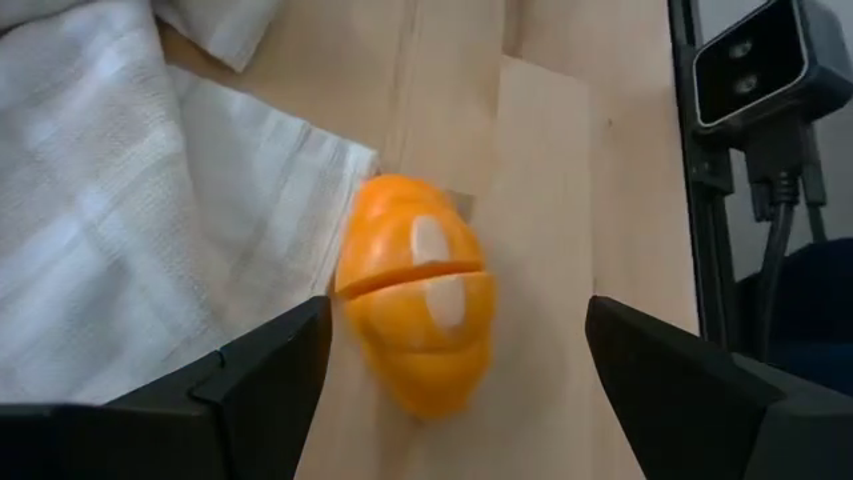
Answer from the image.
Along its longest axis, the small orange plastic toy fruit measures 0.07 m.
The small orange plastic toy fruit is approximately 0.04 m in width.
